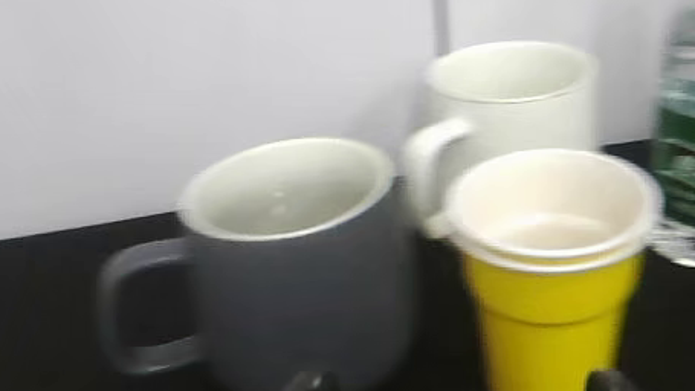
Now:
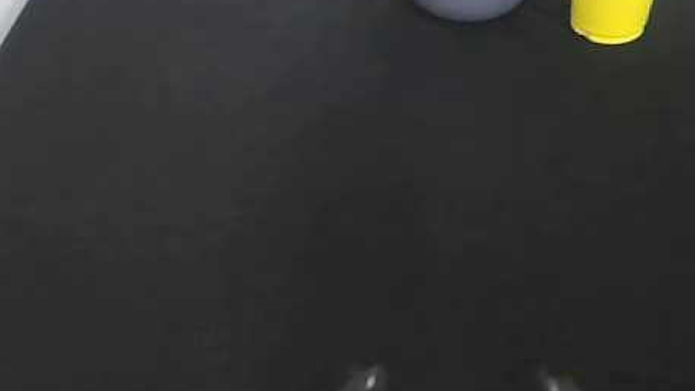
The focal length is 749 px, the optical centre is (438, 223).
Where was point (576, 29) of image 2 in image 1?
out of view
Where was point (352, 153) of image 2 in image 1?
out of view
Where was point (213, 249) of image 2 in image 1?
out of view
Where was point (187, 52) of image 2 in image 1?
out of view
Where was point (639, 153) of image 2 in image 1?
out of view
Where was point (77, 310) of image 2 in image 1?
out of view
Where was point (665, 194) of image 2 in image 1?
out of view
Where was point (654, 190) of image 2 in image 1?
out of view
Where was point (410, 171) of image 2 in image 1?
out of view
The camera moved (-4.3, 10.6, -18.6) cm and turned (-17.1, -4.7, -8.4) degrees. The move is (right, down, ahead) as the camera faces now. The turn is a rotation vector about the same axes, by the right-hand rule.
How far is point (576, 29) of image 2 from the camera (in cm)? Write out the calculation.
Match in image 1: out of view, so can't triangulate
Estimated depth ≈ 47.3 cm
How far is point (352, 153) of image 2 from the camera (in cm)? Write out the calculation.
Match in image 1: out of view, so can't triangulate
Estimated depth ≈ 40.3 cm
